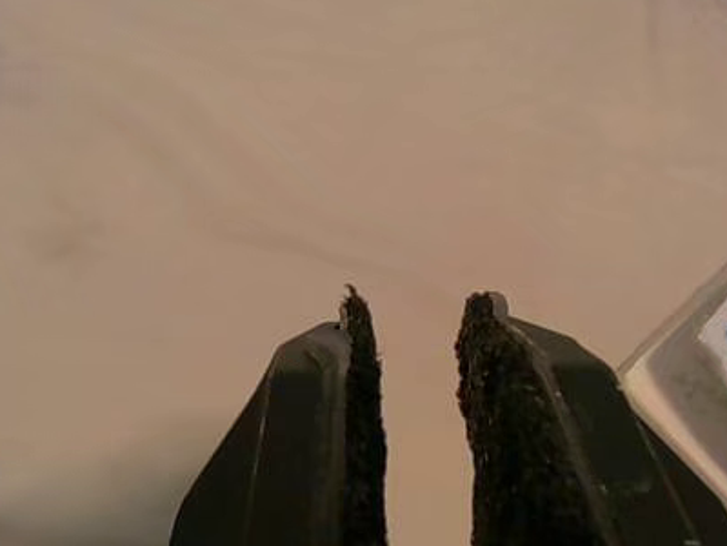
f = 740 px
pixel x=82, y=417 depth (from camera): 273 mm.
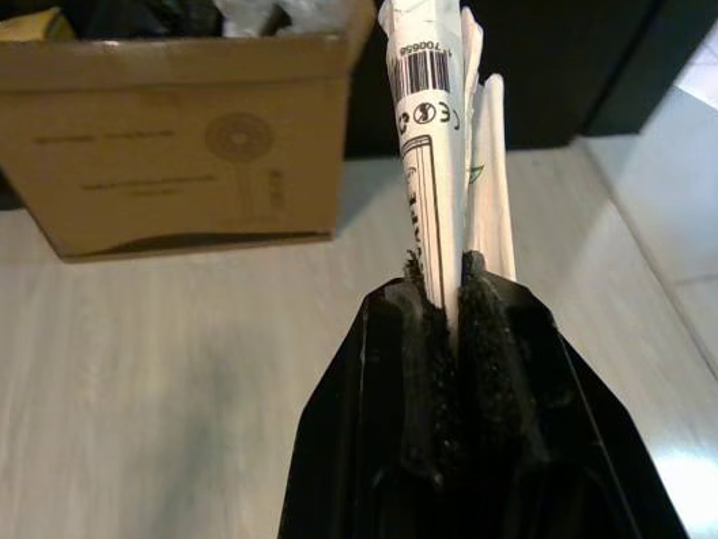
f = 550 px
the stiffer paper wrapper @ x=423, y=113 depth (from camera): 104 mm.
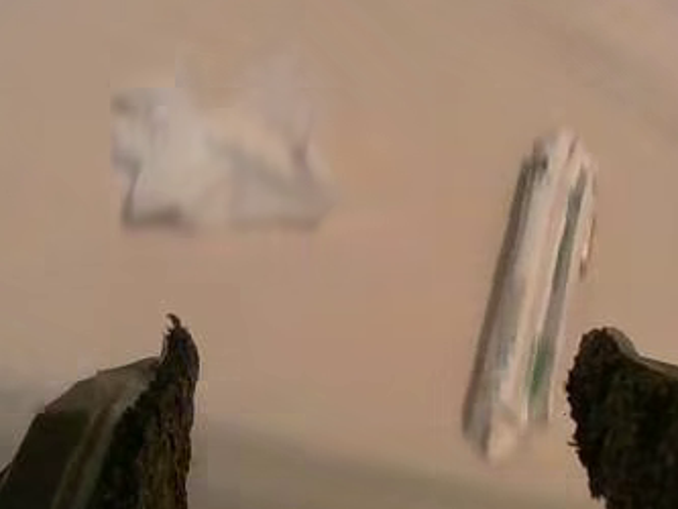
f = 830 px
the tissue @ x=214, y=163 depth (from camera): 314 mm.
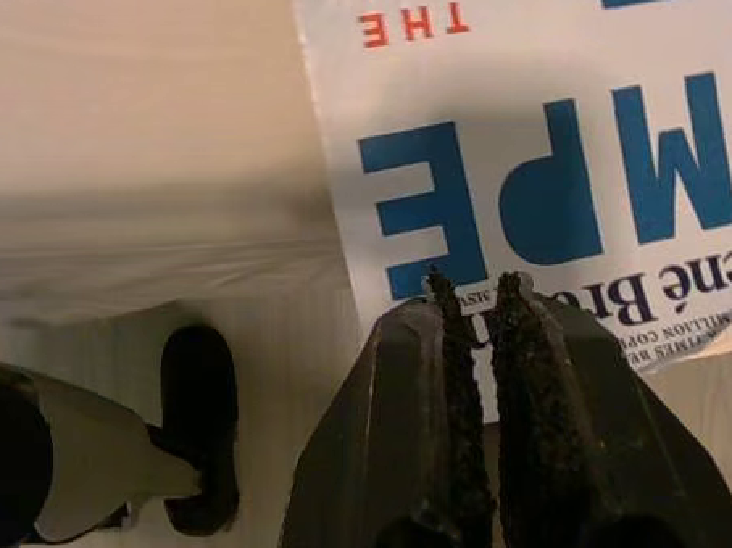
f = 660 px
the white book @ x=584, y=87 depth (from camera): 153 mm.
